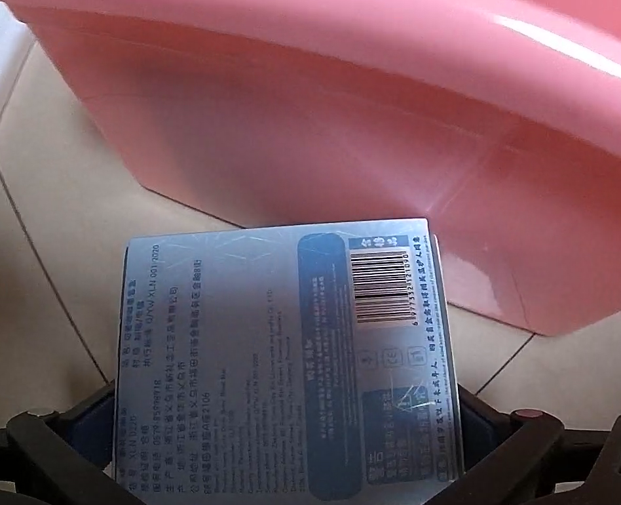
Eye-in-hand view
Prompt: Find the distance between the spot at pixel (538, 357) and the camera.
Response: I'd estimate 8.1 inches.

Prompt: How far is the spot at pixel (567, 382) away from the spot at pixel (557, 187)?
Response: Close to 5.1 inches.

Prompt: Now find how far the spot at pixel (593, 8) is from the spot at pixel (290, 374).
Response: roughly 9.2 inches

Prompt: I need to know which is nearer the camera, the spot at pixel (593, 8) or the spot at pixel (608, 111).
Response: Looks like the spot at pixel (608, 111).

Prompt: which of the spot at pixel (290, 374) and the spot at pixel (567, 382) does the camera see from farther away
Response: The spot at pixel (567, 382) is more distant.

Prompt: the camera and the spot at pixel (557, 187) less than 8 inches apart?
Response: yes

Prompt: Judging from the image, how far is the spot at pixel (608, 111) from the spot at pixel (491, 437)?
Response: Close to 2.7 inches.

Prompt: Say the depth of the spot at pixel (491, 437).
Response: Roughly 3.8 inches from the viewpoint.

